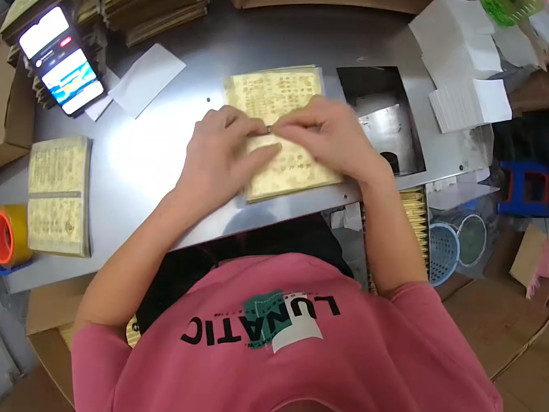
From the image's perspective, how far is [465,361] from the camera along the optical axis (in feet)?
0.47

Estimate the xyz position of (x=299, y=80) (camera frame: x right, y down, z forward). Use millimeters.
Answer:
(30, -161, 297)

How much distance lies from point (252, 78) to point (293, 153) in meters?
0.11

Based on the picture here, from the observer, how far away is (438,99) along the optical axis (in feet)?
1.03

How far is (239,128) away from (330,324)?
22.0cm

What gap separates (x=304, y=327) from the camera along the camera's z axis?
223 millimetres

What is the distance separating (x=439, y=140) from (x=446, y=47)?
199 mm

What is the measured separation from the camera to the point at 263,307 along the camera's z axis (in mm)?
279

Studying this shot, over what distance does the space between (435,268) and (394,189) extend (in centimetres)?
91.3

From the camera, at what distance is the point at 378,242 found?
0.30m

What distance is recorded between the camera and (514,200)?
1197mm

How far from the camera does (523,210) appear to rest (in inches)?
47.22

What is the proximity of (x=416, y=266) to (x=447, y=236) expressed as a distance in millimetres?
892

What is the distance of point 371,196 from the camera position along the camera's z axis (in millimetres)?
277

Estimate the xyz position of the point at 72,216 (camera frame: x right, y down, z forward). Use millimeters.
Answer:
(-281, 10, 271)

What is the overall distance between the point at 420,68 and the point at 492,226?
1.44 m

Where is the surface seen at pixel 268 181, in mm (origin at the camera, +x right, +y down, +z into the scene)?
(-7, -29, 299)

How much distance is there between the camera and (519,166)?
120.0cm
